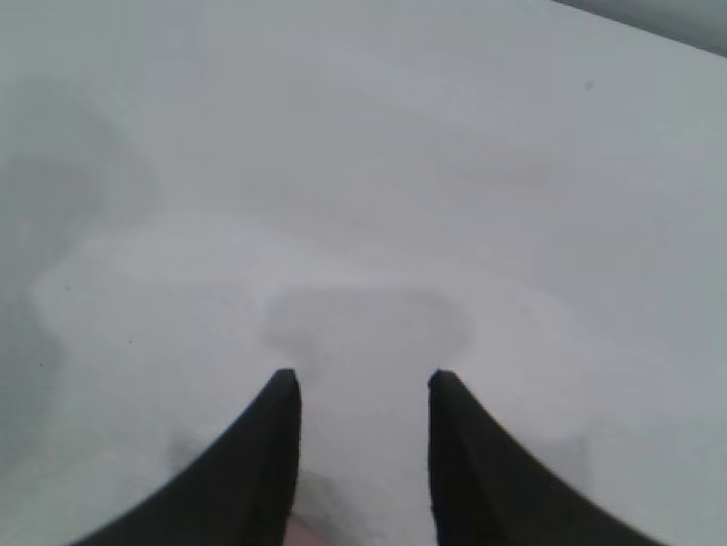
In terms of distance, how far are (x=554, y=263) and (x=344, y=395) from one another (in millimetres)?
108

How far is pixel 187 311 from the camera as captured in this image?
253 millimetres

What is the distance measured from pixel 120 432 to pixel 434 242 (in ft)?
0.502

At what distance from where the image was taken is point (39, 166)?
27.2cm

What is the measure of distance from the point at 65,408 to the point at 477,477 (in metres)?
0.213

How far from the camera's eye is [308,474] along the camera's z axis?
232 millimetres

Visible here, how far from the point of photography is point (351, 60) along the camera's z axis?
0.290 m

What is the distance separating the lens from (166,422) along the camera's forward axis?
0.787ft

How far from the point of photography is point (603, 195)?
0.265 metres

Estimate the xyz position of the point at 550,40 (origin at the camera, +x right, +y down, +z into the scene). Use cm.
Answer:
(9.2, -11.0, 29.4)

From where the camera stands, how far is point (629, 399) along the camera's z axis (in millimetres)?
240

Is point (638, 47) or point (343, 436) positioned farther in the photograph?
point (638, 47)

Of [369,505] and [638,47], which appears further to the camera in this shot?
[638,47]

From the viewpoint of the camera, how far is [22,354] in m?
0.248

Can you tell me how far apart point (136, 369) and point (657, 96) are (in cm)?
27.0

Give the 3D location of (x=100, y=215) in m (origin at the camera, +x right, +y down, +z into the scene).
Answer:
(-0.120, -0.020, 0.265)

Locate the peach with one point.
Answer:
[308,535]
